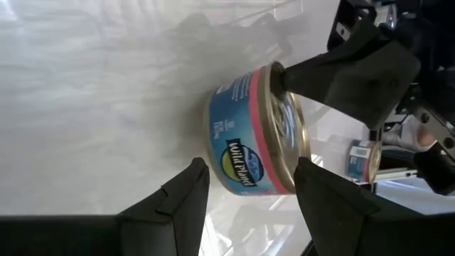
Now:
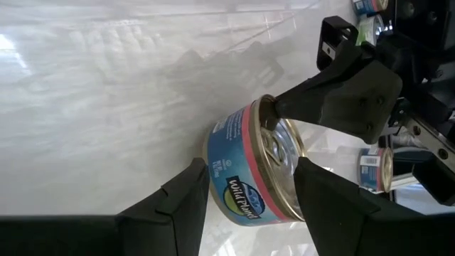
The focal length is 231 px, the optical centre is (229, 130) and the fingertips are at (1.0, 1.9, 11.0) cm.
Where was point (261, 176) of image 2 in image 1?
[266, 141]
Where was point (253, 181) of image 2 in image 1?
[256, 145]
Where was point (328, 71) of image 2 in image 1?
[342, 48]
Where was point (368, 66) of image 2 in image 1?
[385, 47]
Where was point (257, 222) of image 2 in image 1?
[252, 190]
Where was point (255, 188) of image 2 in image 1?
[256, 153]
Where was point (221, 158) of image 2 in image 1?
[224, 119]
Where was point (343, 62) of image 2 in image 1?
[358, 40]
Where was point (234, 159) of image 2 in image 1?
[238, 121]
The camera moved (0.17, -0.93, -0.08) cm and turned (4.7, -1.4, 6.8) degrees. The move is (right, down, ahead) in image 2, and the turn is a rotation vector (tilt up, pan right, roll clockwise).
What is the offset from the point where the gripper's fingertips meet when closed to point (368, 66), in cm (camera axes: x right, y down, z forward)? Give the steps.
In image 1: (385, 47)
Lens distortion: small, but there's too little parallax to triangulate reliably
Depth ≈ 15.7 cm
Right of the camera ≈ 9.6 cm
Down from the camera ≈ -4.4 cm
From the fingertips = (right, down, depth) - fingertips = (9.6, -4.4, 15.7) - (1.0, 1.9, 11.0) = (8.6, -6.3, 4.7) cm
Between the fingers? no
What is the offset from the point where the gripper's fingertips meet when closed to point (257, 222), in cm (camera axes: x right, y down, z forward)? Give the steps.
In image 1: (252, 190)
Lens distortion: small
Without the rotation = (252, 190) rotated by (-4.7, 1.4, -6.8) degrees = (267, 207)
Parallax in y = 207 - 222 = -15 px
Pixels from centre = 207 - 130 = 77 px
Depth = (focal length · move down - pixels from centre · move ahead) / parallax = (231 · (-0.93) - 77 · (-0.08)) / (-15) = (-214.83 - (-6.16)) / (-15) = -208.67 / (-15) = 13.9 cm
Right of the camera = (x - centre x) · depth / focal length = (257 - 229) · 13.9 / 231 = 1.7 cm
Down from the camera = (y - centre y) · depth / focal length = (222 - 130) · 13.9 / 231 = 5.5 cm
From the fingertips = (right, down, depth) - fingertips = (1.7, 5.5, 13.9) - (1.0, 1.9, 11.0) = (0.7, 3.6, 2.9) cm
Between the fingers? no
